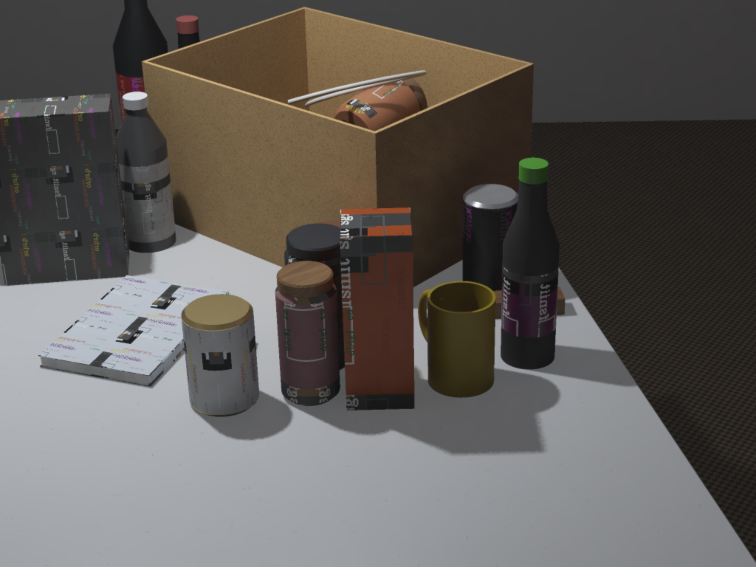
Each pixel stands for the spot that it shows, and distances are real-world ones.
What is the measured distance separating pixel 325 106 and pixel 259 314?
19.07 inches

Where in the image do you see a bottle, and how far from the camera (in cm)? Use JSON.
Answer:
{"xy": [145, 179], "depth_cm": 177.0}

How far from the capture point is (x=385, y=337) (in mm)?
1437

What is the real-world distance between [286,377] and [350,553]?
26.1cm

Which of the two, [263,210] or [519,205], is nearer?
[519,205]

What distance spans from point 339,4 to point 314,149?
2.786 m

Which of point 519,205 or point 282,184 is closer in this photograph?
point 519,205

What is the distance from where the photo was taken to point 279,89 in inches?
79.24

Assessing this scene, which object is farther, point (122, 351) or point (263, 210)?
point (263, 210)

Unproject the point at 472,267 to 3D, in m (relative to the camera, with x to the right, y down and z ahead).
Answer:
(0.113, -0.019, 1.678)

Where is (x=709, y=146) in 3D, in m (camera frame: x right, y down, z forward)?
(1.011, -0.418, 4.312)

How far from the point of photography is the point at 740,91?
4.460m

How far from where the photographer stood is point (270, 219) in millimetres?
1754

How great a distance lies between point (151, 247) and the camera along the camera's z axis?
181.4 centimetres

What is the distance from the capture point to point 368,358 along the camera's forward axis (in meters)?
1.448

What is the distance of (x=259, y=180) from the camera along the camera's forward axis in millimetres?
1740

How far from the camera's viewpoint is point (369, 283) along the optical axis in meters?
1.407

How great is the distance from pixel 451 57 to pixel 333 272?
1.599 feet

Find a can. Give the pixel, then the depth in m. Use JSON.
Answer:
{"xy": [486, 232], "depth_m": 1.648}
